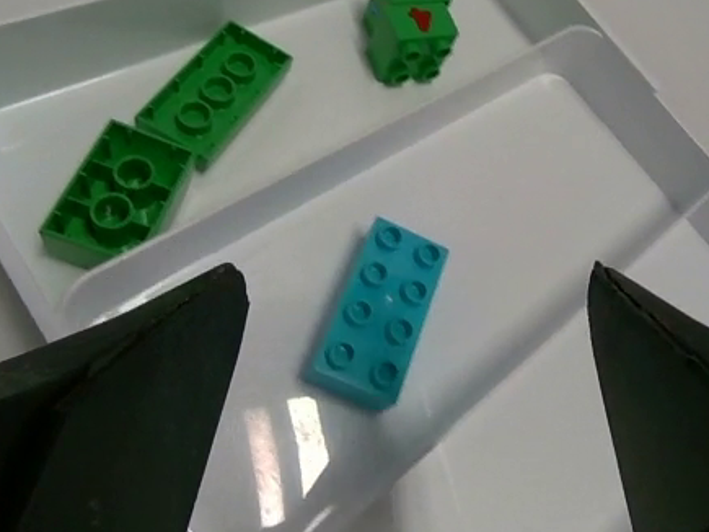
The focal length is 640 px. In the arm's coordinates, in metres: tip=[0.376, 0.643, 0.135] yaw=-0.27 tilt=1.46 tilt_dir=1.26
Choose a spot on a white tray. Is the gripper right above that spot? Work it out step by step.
White tray: pixel (541, 160)
Where the gripper would land: (336, 379)
Offset right in the picture ~ 0.092 m
Offset up in the picture ~ 0.123 m
Picture right, in the arm's axes = (cos(yaw), sin(yaw)) = (cos(-0.27), sin(-0.27)) = (0.964, -0.267)
Picture up, in the arm's axes = (-sin(yaw), cos(yaw)) = (0.267, 0.964)
Move = offset right * picture right + offset up * picture up = 0.092 * (0.964, -0.267) + 0.123 * (0.267, 0.964) = (0.122, 0.094) m
Goal = tip + move = (0.376, 0.643) + (0.122, 0.094) = (0.498, 0.737) m
Length of the move = sqrt(0.122**2 + 0.094**2) = 0.154 m
Lined up (within 0.02 m)? 0.154 >= 0.02, so no
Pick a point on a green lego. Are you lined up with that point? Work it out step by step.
Green lego: pixel (124, 191)
Where the gripper would land: (336, 379)
Offset right in the picture ~ -0.079 m
Offset up in the picture ~ 0.055 m
Picture right, in the arm's axes = (cos(yaw), sin(yaw)) = (cos(-0.27), sin(-0.27)) = (0.964, -0.267)
Picture up, in the arm's axes = (-sin(yaw), cos(yaw)) = (0.267, 0.964)
Move = offset right * picture right + offset up * picture up = -0.079 * (0.964, -0.267) + 0.055 * (0.267, 0.964) = (-0.061, 0.074) m
Goal = tip + move = (0.376, 0.643) + (-0.061, 0.074) = (0.315, 0.717) m
Length of the move = sqrt((-0.061)**2 + 0.074**2) = 0.096 m
Lined up (within 0.02 m)? 0.096 >= 0.02, so no
